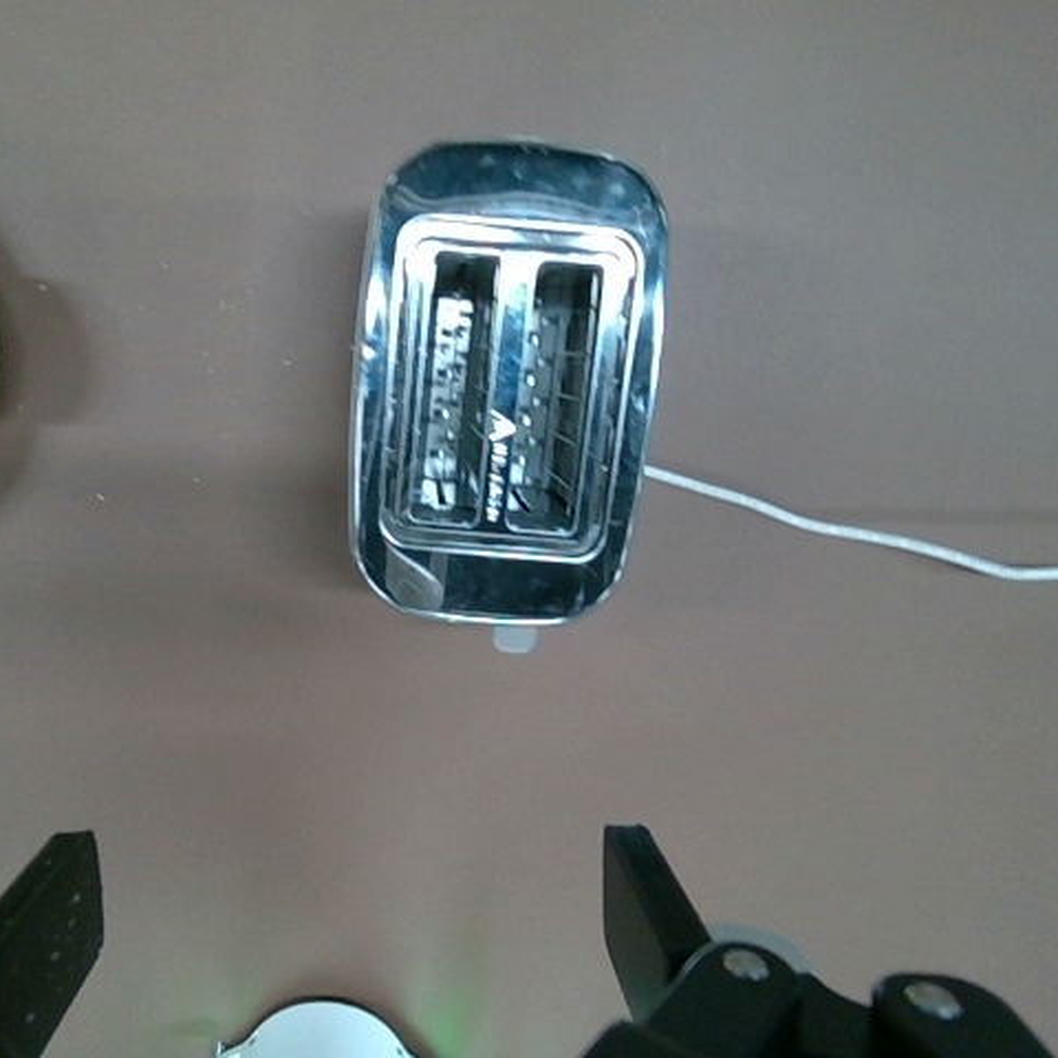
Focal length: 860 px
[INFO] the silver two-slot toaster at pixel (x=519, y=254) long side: 24.5 cm
